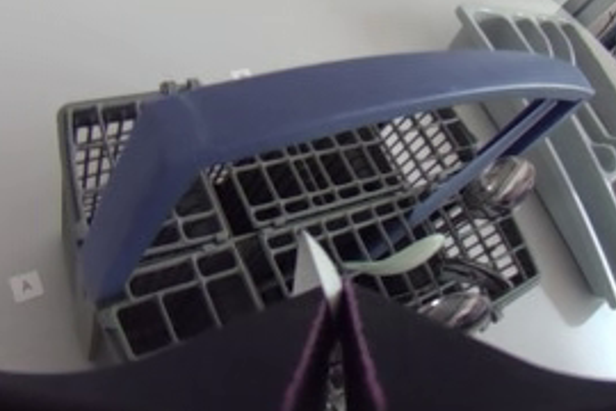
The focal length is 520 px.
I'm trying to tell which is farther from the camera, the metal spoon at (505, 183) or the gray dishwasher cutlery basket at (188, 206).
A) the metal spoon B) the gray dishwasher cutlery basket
A) the metal spoon

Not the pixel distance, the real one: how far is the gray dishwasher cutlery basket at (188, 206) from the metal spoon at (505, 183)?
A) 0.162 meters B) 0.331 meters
A) 0.162 meters

